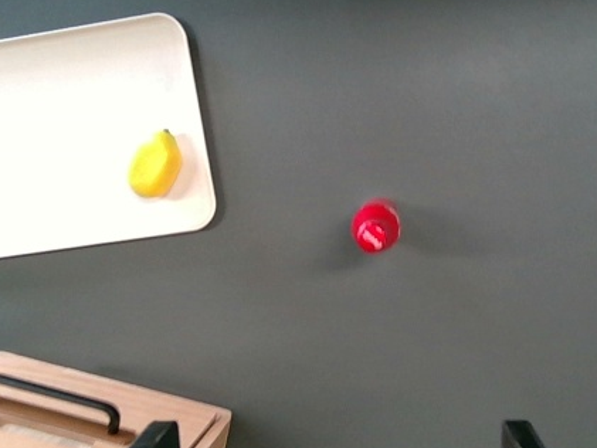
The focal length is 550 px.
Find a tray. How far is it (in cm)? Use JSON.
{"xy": [30, 125], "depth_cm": 69.0}
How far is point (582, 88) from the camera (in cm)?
65.8
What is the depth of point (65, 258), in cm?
71.2
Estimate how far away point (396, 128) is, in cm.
67.3
